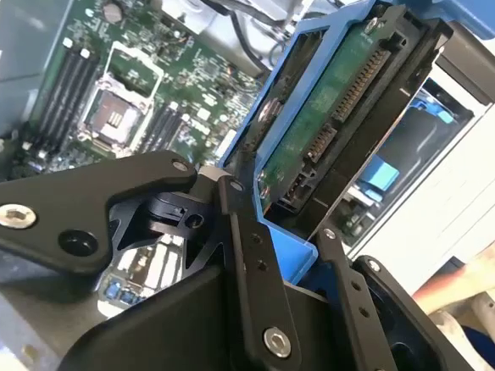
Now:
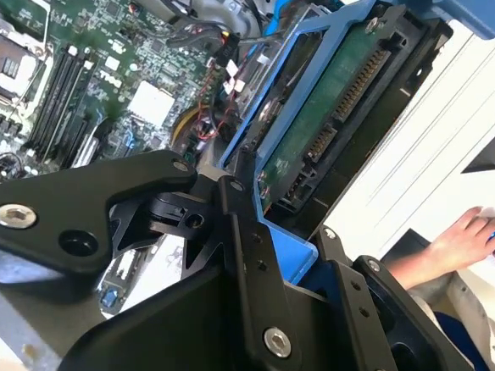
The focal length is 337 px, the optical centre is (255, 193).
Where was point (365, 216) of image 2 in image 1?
[414, 244]
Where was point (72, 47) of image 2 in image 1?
[173, 103]
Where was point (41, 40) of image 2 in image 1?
[145, 96]
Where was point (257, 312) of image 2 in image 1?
on the gripper
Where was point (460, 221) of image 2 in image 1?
[494, 244]
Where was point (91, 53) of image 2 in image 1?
[186, 106]
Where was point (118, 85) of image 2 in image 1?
[206, 132]
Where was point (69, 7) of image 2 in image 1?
[171, 67]
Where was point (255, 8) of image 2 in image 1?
hidden
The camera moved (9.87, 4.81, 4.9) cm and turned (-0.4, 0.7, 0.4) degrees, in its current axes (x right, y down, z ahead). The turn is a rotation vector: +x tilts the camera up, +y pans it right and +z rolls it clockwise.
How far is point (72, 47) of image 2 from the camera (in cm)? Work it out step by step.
Match in image 1: (173, 103)
Lens distortion: small
Corrected for the turn = (173, 103) rotated by (0.4, -0.7, -0.4) degrees = (168, 101)
Shift in x = 168 − 72 = 96 px
Pixels from centre = 168 − 255 = -87 px
Depth = (focal length × move right − pixels from centre × move ahead) / shift = (337 × 9.87 − (-87) × 4.9) / 96 = (3326.19 − (-426.3)) / 96 = 3752.49 / 96 = 39.1 cm
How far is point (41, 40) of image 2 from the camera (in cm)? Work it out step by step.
Match in image 1: (145, 96)
Lens distortion: small
Corrected for the turn = (145, 96) rotated by (0.4, -0.7, -0.4) degrees = (140, 94)
Shift in x = 140 − 41 = 99 px
Pixels from centre = 140 − 255 = -115 px
Depth = (focal length × move right − pixels from centre × move ahead) / shift = (337 × 9.87 − (-115) × 4.9) / 99 = (3326.19 − (-563.5)) / 99 = 3889.69 / 99 = 39.3 cm
